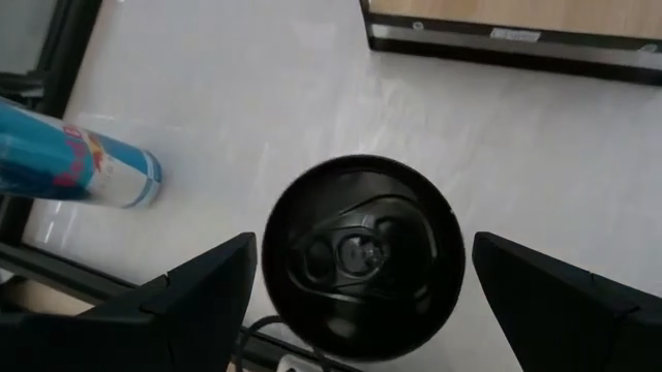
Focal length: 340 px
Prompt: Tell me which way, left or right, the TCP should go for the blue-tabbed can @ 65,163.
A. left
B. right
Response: A.

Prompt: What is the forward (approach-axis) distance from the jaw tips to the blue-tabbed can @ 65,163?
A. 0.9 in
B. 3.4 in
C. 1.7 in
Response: B.

